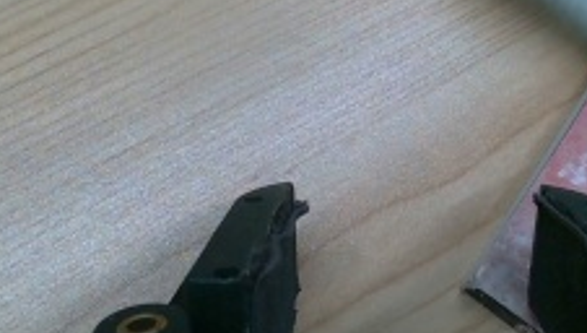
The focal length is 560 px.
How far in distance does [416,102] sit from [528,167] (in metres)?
0.03

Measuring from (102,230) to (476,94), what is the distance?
0.08 meters

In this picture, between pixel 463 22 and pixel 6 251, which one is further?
pixel 463 22

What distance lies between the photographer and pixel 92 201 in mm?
112

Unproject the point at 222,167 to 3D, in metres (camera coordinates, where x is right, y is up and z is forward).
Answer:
(-0.014, 0.000, 0.116)

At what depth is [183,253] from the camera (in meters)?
0.11

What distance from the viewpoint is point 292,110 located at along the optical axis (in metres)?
0.12

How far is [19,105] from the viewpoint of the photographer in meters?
0.12

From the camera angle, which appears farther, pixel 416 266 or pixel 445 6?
pixel 445 6

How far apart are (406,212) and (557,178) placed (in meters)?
0.03

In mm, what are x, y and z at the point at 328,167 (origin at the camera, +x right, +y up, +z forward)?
(8, 0, 116)

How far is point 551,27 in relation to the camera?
0.13 meters

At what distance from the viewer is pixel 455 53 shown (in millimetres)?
127

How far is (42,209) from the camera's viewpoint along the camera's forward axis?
11.1 cm

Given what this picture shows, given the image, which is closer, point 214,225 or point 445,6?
point 214,225

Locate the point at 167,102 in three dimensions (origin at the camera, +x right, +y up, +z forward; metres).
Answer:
(-0.025, 0.013, 0.120)

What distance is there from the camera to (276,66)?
124mm

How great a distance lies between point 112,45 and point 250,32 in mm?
29

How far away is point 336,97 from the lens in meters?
0.12

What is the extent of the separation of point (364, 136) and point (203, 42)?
4.0 centimetres
